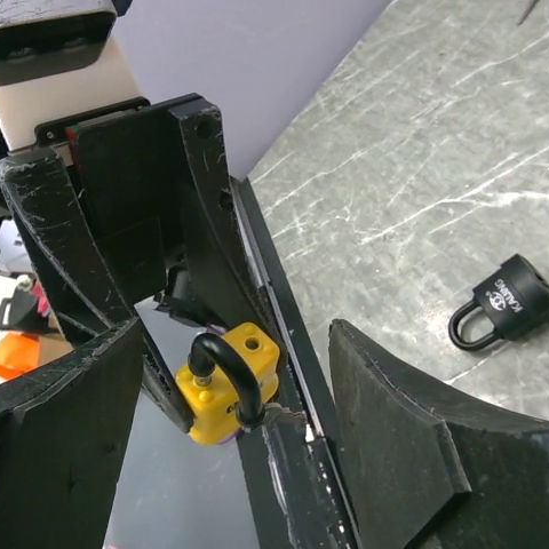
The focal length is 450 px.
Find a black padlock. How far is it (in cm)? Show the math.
Position in the image: (514, 296)
Edges: (459, 347), (543, 280)
Apparent size = √((543 − 459)² + (347 − 280)²) = 107 px
True size ≈ 8.6 cm
Depth = focal length × true size ÷ apparent size = 450 × 8.6 ÷ 107 = 36.2 cm
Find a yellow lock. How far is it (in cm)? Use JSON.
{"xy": [214, 400], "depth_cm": 17.8}
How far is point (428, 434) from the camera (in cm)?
6.6
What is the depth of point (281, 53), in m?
0.70
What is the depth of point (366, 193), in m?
0.56
